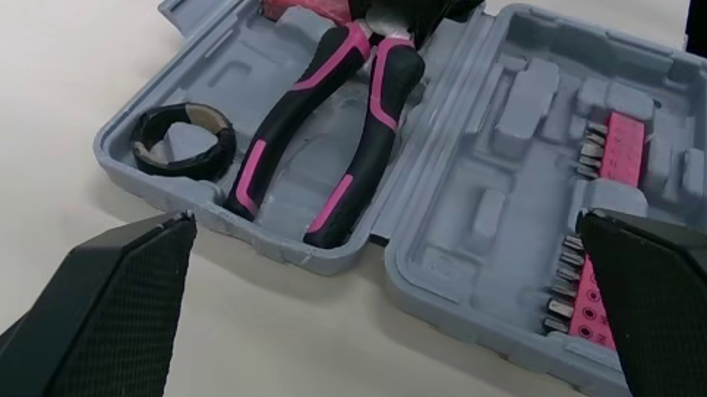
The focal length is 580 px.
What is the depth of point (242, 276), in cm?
21.7
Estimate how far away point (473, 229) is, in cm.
22.7
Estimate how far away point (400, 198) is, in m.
0.229
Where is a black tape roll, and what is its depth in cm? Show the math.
Position in the image: (207, 166)
Opposite edges: (132, 141), (236, 141)
Size in the image = 236 - 132 = 104 px
Physical size ≈ 4.2 cm
Depth = focal length × physical size / size in the image = 580 × 4.2 / 104 = 23.4 cm
